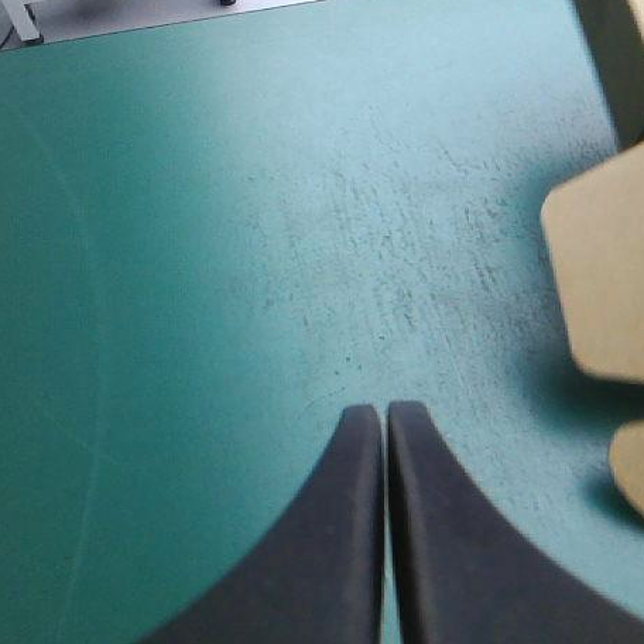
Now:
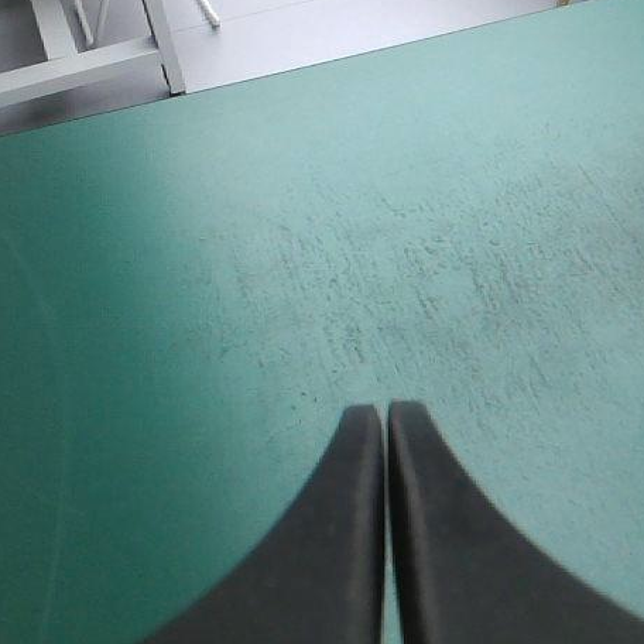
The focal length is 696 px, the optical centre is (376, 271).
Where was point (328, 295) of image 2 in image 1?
[380, 254]
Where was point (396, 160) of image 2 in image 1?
[463, 108]
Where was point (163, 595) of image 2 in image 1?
[194, 555]
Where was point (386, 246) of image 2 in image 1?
[445, 204]
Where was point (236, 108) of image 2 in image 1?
[295, 33]
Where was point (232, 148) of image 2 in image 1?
[288, 80]
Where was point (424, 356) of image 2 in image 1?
[477, 331]
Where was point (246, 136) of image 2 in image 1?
[304, 67]
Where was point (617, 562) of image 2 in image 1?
out of view
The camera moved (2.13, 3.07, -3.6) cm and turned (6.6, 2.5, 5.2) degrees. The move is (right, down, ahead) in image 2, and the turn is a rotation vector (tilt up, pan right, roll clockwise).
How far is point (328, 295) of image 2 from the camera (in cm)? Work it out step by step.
Match in image 1: (380, 254)
Lens distortion: small
Corrected for the turn = (380, 254) rotated by (-6.6, -2.5, -5.2) degrees = (352, 335)
Disparity in y = 335 - 295 = 40 px
Pixels from centre = 335 - 271 = 64 px
Depth = (focal length * move down - pixels from centre * move ahead) / disparity = (696 * 3.07 - 64 * (-3.6)) / 40 = (2136.72 - (-230.4)) / 40 = 2367.12 / 40 = 59.2 cm
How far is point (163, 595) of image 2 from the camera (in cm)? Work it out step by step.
Match in image 1: (194, 555)
Lens distortion: small
Corrected for the turn = (194, 555) rotated by (-6.6, -2.5, -5.2) degrees = (182, 676)
Disparity in y = 676 - 595 = 81 px
Pixels from centre = 676 - 271 = 405 px
Depth = (focal length * move down - pixels from centre * move ahead) / disparity = (696 * 3.07 - 405 * (-3.6)) / 81 = (2136.72 - (-1458)) / 81 = 3594.72 / 81 = 44.4 cm
